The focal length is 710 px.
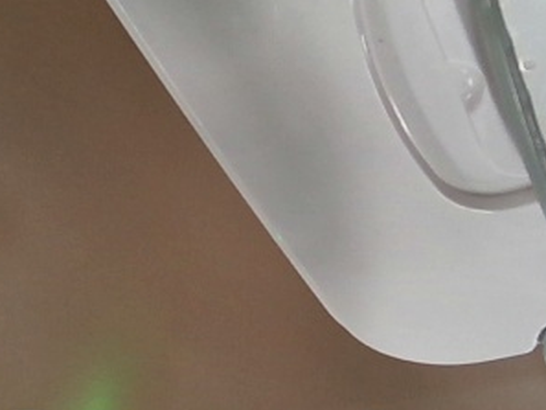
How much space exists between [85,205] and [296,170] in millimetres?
281

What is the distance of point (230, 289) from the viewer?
572 millimetres

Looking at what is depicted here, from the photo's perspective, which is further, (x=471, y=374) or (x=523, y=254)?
(x=471, y=374)

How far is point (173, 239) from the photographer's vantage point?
0.54 meters

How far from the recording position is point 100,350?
2.130ft

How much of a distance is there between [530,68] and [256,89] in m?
0.09

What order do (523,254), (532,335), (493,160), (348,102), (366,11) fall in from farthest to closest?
(532,335) > (523,254) > (493,160) > (348,102) > (366,11)

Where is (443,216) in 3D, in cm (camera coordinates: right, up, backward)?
(6.8, -0.4, -28.9)

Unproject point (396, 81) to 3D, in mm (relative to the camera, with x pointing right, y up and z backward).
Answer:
(43, 43, -251)

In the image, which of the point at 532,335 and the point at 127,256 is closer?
the point at 532,335

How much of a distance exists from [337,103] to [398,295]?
109mm

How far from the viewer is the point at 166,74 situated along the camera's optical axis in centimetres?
25.2

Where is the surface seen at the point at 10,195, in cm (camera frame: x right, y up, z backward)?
(-19.4, 0.7, -51.8)

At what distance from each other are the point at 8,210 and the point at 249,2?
0.36 metres

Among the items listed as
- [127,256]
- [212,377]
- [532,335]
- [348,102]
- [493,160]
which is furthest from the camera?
[212,377]

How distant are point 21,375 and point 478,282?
52.5 cm

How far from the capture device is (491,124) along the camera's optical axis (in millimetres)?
261

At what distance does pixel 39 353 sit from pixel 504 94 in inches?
22.28

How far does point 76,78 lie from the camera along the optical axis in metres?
0.44

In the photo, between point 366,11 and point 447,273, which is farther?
point 447,273

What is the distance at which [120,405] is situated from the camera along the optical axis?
2.353ft

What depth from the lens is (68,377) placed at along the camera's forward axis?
2.257 feet

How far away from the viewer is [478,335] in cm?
33.9
